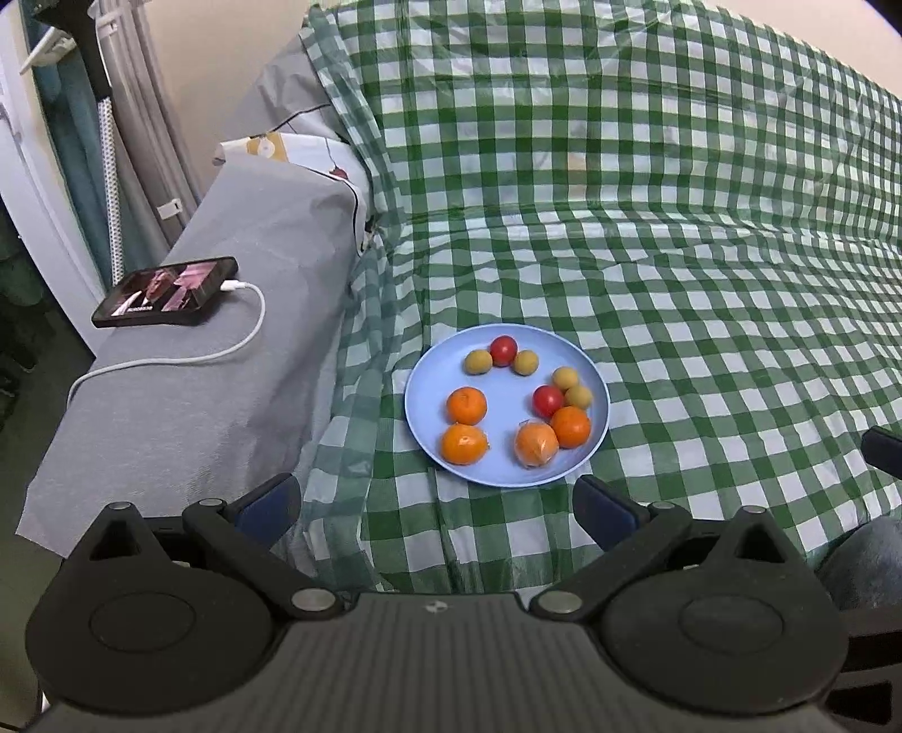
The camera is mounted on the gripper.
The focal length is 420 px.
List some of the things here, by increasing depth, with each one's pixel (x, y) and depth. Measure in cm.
- gray fabric cover: [162, 440]; 23.1 cm
- black smartphone: [183, 293]; 29.4 cm
- white charging cable: [227, 286]; 29.8 cm
- orange tangerine: [536, 442]; 33.7 cm
- orange tangerine: [461, 444]; 34.8 cm
- orange tangerine: [571, 426]; 35.3 cm
- orange tangerine: [466, 405]; 37.7 cm
- red tomato: [547, 400]; 37.9 cm
- small green fruit: [580, 396]; 38.2 cm
- small green fruit: [565, 378]; 39.7 cm
- small green fruit: [526, 362]; 41.9 cm
- small green fruit: [478, 361]; 42.2 cm
- red tomato: [503, 350]; 42.5 cm
- light blue plate: [440, 371]; 42.6 cm
- gray fabric cover: [288, 95]; 51.8 cm
- green checkered tablecloth: [706, 203]; 61.7 cm

